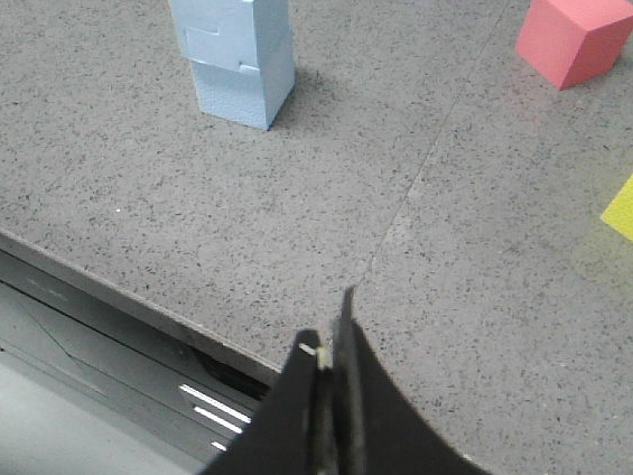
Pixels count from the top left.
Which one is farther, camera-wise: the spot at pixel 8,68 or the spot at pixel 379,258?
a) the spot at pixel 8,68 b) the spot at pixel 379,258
a) the spot at pixel 8,68

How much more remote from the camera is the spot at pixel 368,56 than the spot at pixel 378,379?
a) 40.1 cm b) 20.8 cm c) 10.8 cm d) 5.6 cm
a) 40.1 cm

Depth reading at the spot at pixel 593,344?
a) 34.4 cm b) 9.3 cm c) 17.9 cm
a) 34.4 cm

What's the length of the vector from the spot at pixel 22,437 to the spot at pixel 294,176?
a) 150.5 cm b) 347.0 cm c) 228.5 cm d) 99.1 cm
d) 99.1 cm

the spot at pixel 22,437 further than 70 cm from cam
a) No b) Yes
b) Yes

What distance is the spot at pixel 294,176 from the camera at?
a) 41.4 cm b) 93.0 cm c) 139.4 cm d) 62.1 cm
a) 41.4 cm

